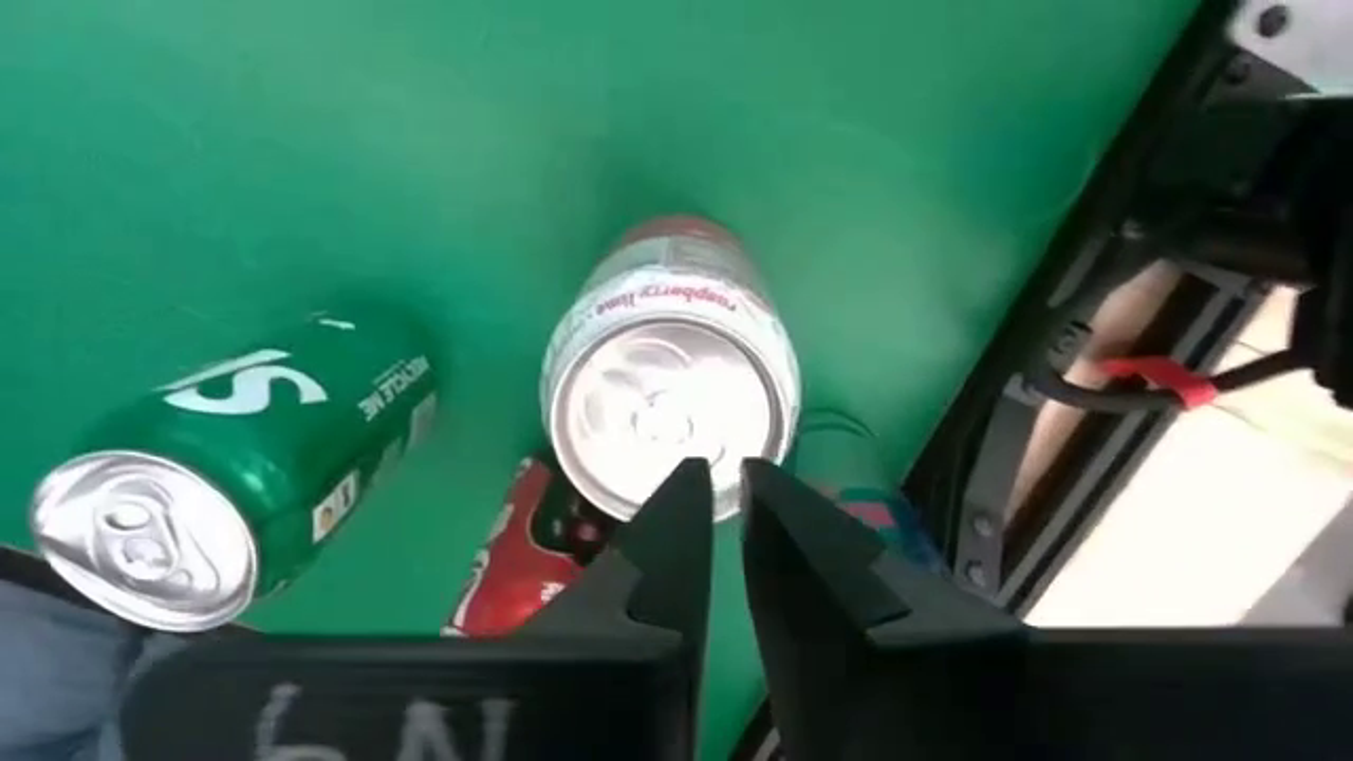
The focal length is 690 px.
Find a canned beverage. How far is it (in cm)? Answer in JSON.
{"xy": [218, 476], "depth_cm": 16.7}
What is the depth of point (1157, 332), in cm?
26.3
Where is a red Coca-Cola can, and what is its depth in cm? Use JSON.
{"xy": [546, 535], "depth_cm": 21.0}
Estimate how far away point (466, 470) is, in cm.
30.2
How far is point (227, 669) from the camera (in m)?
0.033
